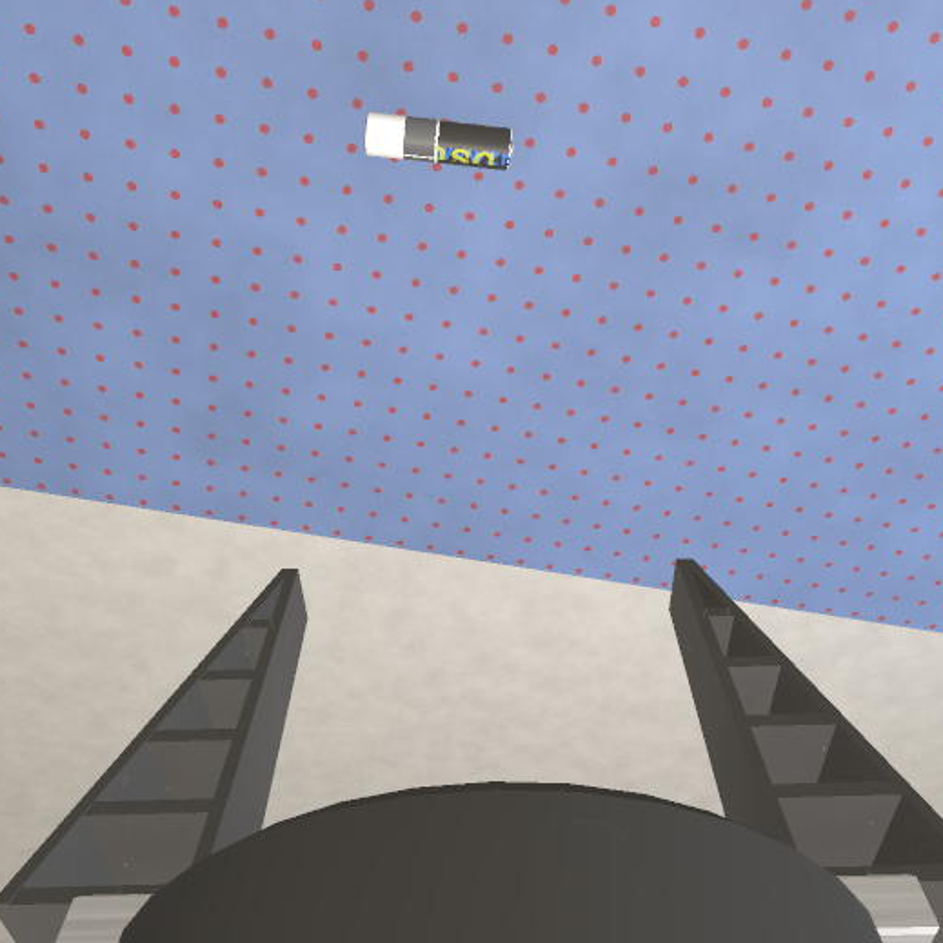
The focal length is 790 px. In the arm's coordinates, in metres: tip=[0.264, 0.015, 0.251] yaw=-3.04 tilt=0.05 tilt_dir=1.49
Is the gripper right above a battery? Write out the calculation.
Battery: pixel (438, 140)
Going straight down, the gripper lands at: (483, 206)
Error right in the picture ≈ -0.015 m
Error up in the picture ≈ 0.028 m
Picture right, in the arm's axes = (cos(yaw), sin(yaw)) = (cos(-3.04), sin(-3.04)) = (-0.995, -0.101)
Picture up, in the arm's axes = (-sin(yaw), cos(yaw)) = (0.101, -0.995)
Move = error right × picture right + error up × picture up = -0.015 × (-0.995, -0.101) + 0.028 × (0.101, -0.995) = (0.018, -0.026) m
Goal = tip + move = (0.264, 0.015) + (0.018, -0.026) = (0.282, -0.011) m
Length of the move = √(0.018² + (-0.026)²) = 0.032 m
Lined up (within 0.02 m)? 0.032 ≥ 0.02, so no
